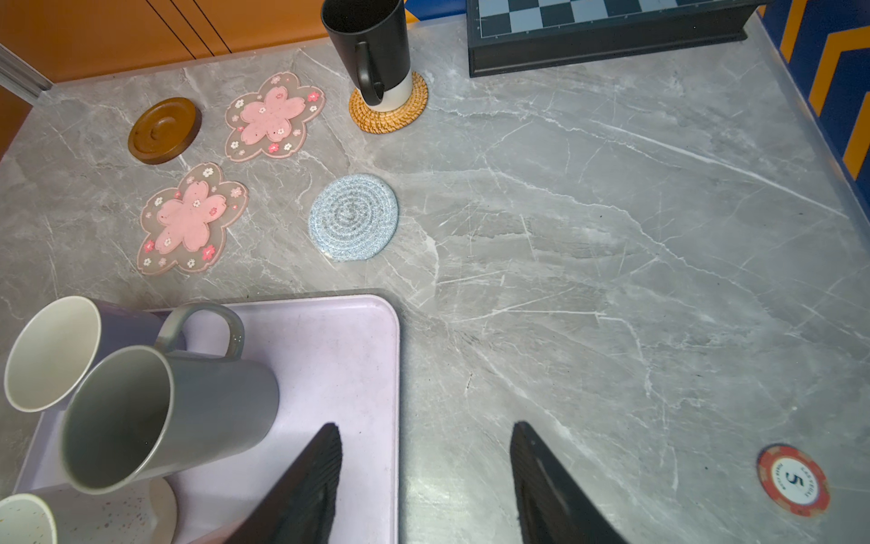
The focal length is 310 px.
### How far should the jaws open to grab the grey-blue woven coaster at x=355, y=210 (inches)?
4.1 inches

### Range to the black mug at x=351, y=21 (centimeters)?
35.4 centimeters

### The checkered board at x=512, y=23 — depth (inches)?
14.5 inches

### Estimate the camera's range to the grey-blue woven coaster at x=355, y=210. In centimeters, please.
34.9 centimeters

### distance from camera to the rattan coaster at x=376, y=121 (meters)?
0.393 meters

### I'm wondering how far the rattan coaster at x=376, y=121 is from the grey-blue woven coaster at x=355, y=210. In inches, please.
4.9 inches

